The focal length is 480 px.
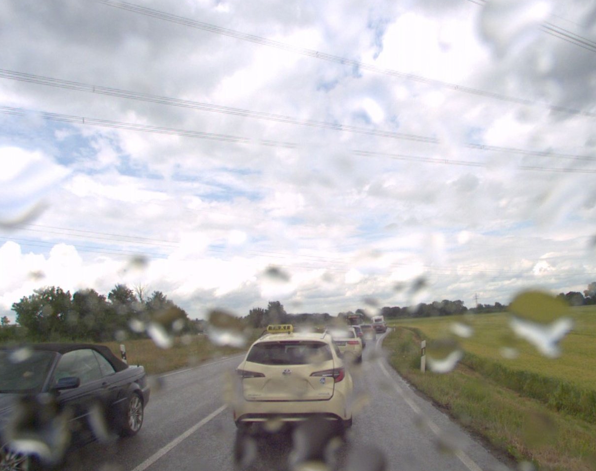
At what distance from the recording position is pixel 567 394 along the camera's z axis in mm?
11810

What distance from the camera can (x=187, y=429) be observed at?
6921mm

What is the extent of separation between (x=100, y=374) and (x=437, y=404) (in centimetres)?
588

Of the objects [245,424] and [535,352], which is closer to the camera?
[245,424]

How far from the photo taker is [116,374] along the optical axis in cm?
644

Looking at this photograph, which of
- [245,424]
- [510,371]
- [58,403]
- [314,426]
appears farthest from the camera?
[510,371]

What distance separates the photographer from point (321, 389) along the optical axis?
603 centimetres

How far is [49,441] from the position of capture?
4.65 metres

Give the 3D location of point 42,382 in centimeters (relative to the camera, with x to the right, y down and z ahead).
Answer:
(-293, 167, 539)

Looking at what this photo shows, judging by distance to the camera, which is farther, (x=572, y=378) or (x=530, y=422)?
(x=572, y=378)

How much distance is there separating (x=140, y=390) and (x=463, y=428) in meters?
4.79

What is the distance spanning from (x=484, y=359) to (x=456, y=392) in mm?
12240

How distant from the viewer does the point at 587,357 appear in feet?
66.7

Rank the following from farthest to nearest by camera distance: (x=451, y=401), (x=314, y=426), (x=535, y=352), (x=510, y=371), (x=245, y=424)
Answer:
(x=535, y=352) → (x=510, y=371) → (x=451, y=401) → (x=245, y=424) → (x=314, y=426)

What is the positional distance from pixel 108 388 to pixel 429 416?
16.2 feet

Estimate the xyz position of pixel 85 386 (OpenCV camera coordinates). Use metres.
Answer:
(-2.54, 1.80, 5.60)

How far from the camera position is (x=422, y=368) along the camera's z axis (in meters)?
13.9

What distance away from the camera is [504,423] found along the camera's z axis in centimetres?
635

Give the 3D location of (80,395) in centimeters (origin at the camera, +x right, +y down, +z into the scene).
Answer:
(-250, 181, 536)

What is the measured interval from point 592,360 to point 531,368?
473 cm

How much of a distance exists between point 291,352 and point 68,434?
302cm

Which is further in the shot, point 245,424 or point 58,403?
point 245,424

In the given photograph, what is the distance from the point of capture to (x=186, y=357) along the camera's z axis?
80.1ft
